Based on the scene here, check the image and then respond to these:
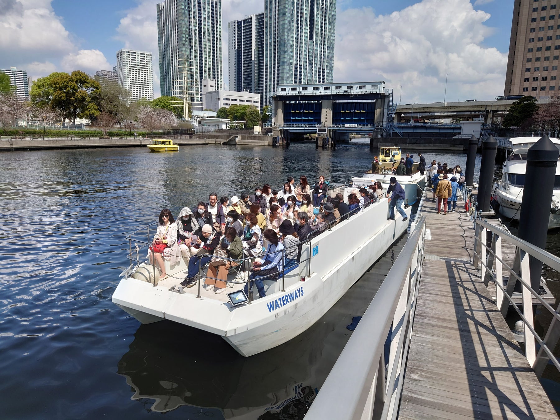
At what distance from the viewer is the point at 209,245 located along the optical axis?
8109 mm

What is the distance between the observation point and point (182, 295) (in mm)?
6840

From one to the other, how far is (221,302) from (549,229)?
16585 millimetres

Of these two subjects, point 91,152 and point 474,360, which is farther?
point 91,152

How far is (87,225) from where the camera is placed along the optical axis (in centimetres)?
1728

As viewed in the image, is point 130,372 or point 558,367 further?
point 130,372

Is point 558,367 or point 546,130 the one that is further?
point 546,130

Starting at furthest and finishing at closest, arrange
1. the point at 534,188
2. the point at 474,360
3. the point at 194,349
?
the point at 194,349 > the point at 534,188 > the point at 474,360

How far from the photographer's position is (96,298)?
32.8ft

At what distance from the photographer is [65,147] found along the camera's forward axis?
214 ft

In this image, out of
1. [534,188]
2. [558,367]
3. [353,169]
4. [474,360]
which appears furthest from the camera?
[353,169]

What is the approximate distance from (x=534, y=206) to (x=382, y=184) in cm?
1226

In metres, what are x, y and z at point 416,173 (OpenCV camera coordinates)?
(8.70, -2.31, 22.98)

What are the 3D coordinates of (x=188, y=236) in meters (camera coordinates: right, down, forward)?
(-2.26, 0.66, 8.88)

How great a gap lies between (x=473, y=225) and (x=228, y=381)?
10559 millimetres

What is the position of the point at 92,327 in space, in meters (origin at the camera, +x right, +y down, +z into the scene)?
(-4.44, 2.79, 8.55)

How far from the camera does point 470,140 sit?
70.5 ft

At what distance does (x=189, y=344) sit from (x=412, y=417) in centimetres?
553

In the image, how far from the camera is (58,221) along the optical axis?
17.8m

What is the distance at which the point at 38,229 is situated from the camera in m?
16.4

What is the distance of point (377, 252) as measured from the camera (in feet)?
41.4

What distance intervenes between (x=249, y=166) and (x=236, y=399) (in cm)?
4274

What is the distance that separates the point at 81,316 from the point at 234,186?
2272 cm
